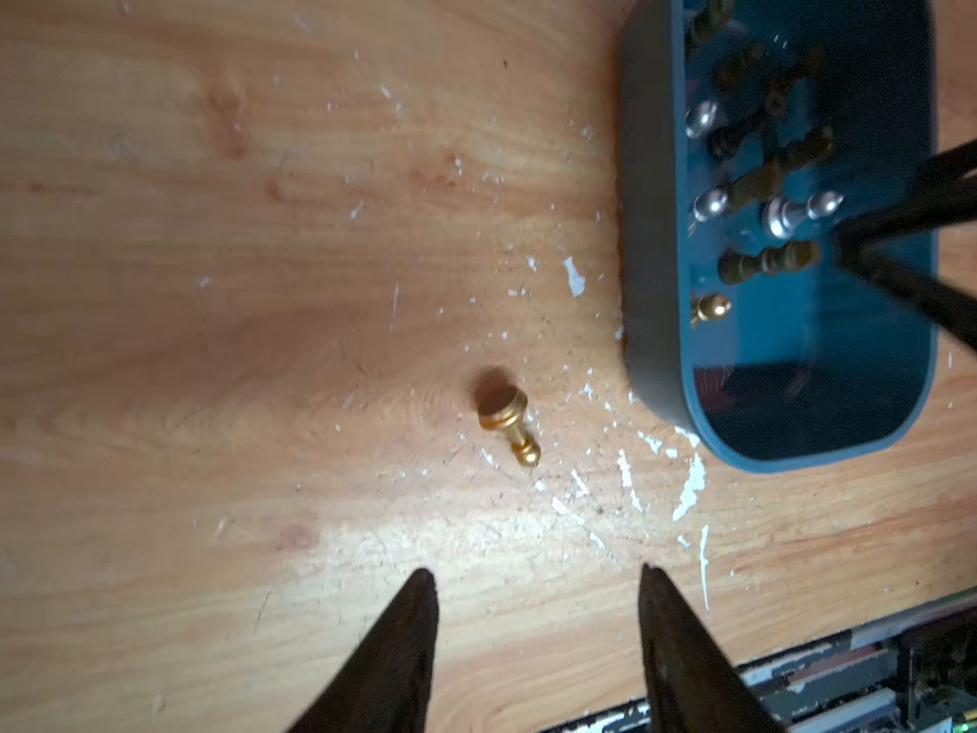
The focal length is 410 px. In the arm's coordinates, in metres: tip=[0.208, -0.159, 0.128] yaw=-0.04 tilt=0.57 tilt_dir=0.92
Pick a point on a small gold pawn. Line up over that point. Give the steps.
Small gold pawn: at (502, 408)
Where the gripper would land: (452, 461)
Offset right in the image ≈ 0.020 m
Offset up in the image ≈ 0.027 m
Image right, in the arm's axes = (cos(yaw), sin(yaw)) = (cos(-0.04), sin(-0.04)) = (0.999, -0.040)
Image up, in the arm's axes = (-sin(yaw), cos(yaw)) = (0.040, 0.999)
Move = offset right × image right + offset up × image up = 0.020 × (0.999, -0.040) + 0.027 × (0.040, 0.999) = (0.021, 0.026) m
New position = tip + move = (0.208, -0.159) + (0.021, 0.026) = (0.229, -0.133) m
Length of the move = √(0.021² + 0.026²) = 0.033 m
Lined up already (within 0.02 m)? 0.033 ≥ 0.02, so no
